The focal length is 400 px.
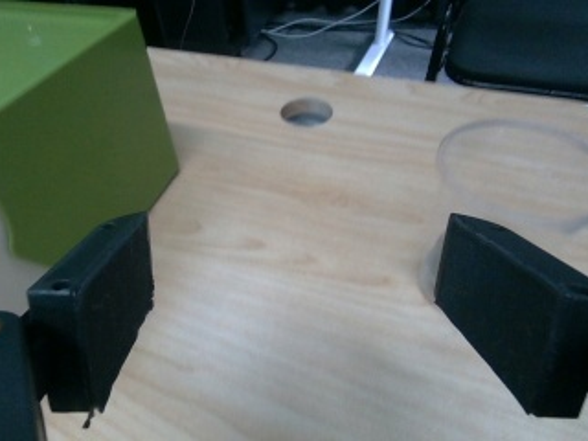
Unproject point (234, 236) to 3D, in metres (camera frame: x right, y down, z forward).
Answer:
(-0.043, 0.011, 0.280)

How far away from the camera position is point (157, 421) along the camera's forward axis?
19.6cm

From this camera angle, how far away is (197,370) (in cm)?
21.5

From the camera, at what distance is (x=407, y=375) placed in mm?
214

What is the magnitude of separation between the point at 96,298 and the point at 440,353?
0.656 feet

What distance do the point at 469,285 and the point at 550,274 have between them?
0.066 ft

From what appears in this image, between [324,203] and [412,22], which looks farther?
[412,22]

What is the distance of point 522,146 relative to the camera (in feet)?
0.691

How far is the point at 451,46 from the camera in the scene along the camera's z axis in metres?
0.839

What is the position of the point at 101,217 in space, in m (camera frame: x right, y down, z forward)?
(-0.123, -0.002, 0.244)

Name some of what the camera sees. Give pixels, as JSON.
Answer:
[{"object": "clear cup", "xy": [530, 173]}]

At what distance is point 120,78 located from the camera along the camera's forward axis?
0.767 ft

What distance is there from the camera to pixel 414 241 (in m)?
0.275

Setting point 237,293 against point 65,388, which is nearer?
point 65,388

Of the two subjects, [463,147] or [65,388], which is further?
[463,147]

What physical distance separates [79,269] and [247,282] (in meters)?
0.189

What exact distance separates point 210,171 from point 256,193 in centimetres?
4.9

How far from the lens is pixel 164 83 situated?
1.416 feet
